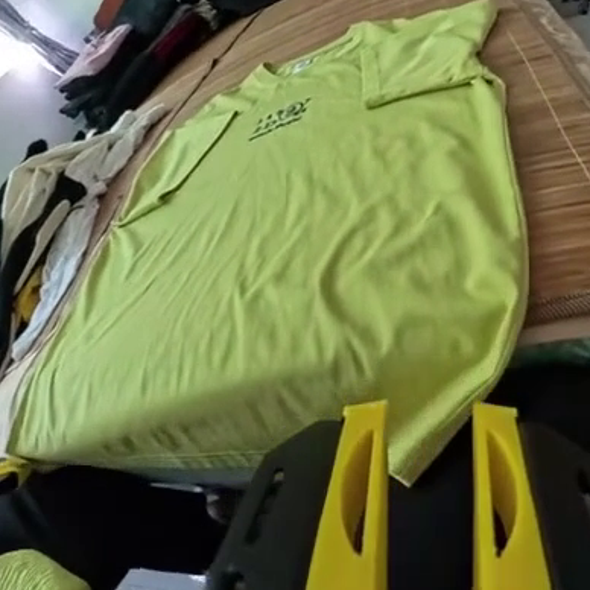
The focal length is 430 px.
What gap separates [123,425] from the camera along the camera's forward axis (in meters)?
0.403

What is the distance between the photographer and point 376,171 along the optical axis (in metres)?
0.415

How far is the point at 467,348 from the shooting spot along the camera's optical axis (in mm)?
232

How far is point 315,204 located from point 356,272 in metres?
0.142

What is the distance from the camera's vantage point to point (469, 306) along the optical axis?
0.238 meters

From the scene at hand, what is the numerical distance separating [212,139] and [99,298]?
0.319 metres

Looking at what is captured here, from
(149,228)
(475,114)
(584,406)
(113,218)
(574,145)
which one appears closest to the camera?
(584,406)

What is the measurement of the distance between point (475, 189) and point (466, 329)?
0.123 m

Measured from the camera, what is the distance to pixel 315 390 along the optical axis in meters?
0.291

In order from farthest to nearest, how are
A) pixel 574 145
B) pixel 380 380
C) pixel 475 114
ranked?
pixel 475 114
pixel 574 145
pixel 380 380

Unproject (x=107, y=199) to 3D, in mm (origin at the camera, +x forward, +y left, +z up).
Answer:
(956, 420, 224)

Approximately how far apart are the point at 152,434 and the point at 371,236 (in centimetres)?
26.1

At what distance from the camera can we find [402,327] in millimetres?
259

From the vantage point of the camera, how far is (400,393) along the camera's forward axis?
0.253 metres

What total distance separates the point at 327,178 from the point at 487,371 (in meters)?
0.298

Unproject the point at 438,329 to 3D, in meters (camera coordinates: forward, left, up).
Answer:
(0.245, -0.084, -0.018)

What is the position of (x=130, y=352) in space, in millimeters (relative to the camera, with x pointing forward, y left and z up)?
(449, 175, -50)

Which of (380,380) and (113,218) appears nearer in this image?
(380,380)

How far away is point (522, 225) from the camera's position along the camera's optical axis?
0.815 feet

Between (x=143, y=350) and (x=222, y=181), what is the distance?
0.908 feet

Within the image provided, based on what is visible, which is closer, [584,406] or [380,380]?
[584,406]

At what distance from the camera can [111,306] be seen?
57.9 cm

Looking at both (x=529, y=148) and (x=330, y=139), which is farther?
(x=330, y=139)
